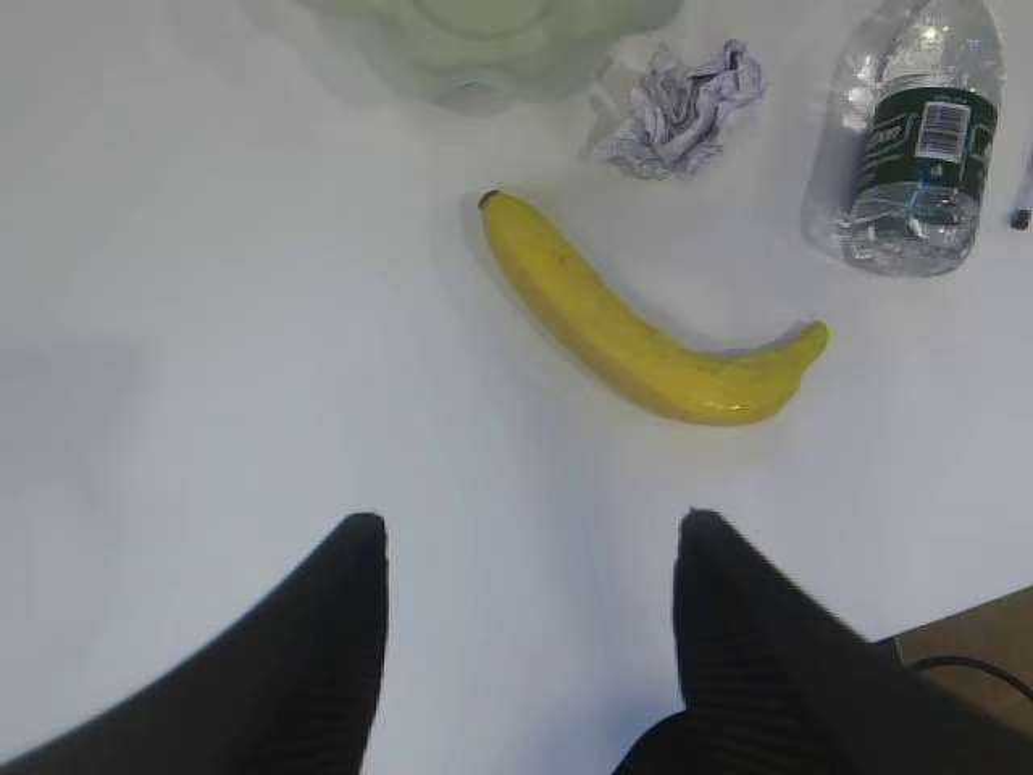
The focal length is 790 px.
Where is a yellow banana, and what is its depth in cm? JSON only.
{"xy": [638, 320], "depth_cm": 39.4}
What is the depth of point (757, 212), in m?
0.446
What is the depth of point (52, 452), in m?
0.392
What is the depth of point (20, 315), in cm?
39.9
